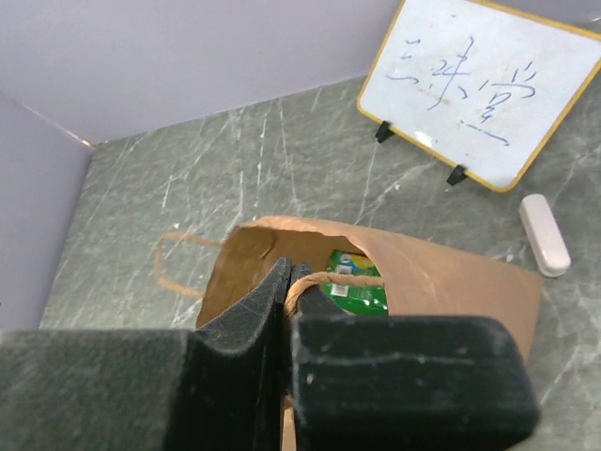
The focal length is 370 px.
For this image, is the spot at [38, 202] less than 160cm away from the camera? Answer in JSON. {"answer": true}
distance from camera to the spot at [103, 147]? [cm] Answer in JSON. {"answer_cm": 94.4}
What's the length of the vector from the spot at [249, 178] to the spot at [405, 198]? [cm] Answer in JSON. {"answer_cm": 30.4}
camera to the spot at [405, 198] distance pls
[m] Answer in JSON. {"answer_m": 0.586}
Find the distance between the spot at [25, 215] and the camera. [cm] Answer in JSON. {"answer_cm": 81.2}
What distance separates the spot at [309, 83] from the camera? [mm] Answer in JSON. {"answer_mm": 749}
